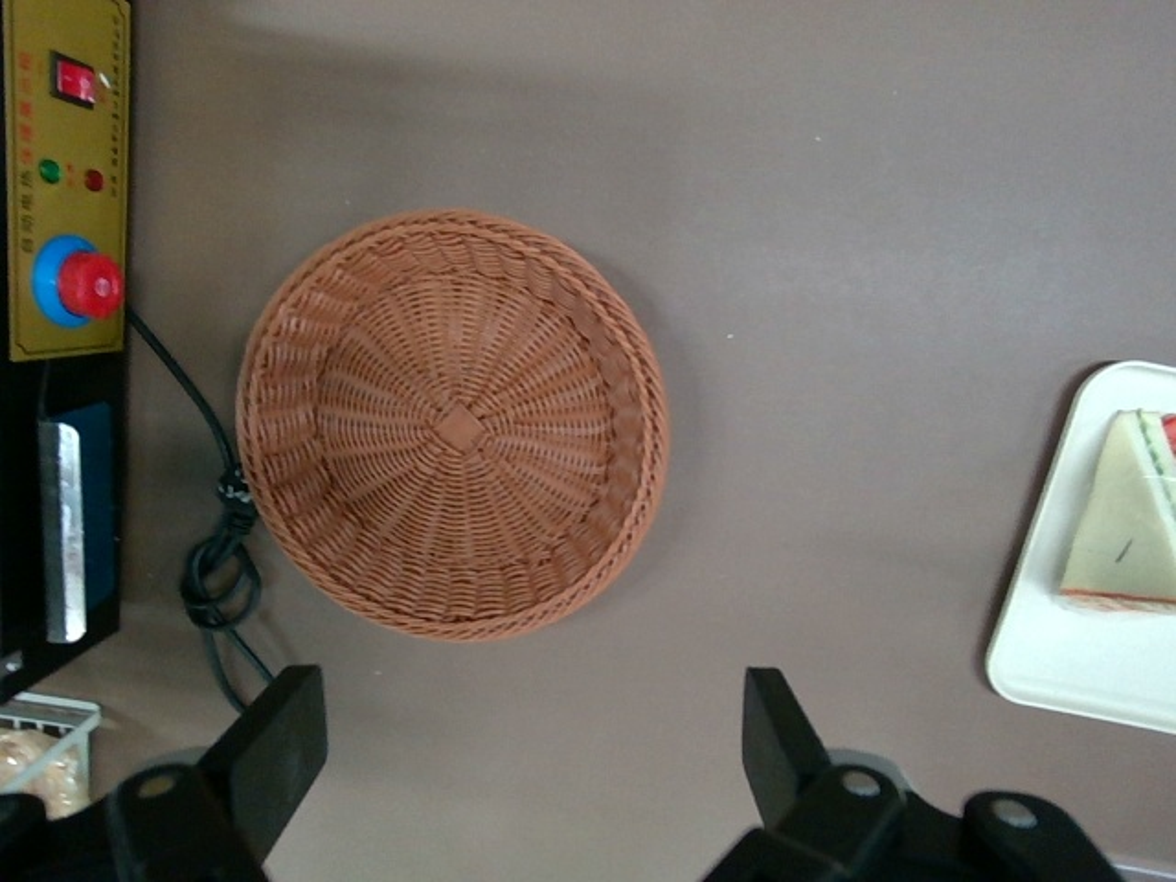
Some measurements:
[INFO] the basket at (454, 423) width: 29.0cm
